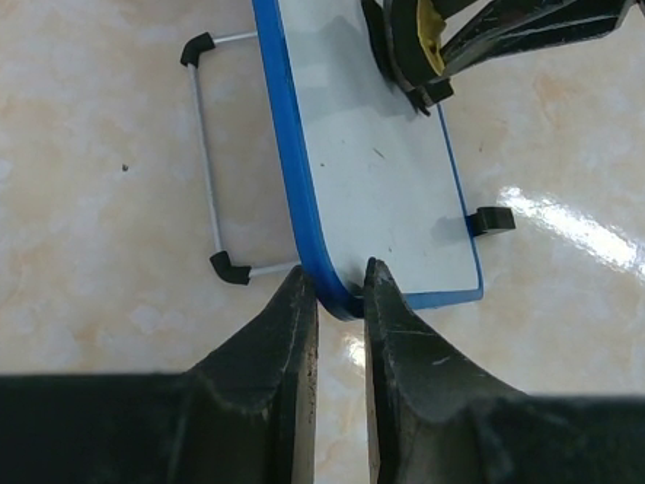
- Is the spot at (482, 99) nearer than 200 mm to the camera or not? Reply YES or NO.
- NO
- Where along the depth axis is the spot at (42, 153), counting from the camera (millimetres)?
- About 347 mm.
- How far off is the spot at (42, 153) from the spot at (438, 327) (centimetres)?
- 25.9 cm
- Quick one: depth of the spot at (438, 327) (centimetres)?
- The camera is 32.9 cm from the spot at (438, 327).
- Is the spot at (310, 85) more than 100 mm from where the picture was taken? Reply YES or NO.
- YES
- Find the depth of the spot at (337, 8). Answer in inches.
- Close to 7.6 in.
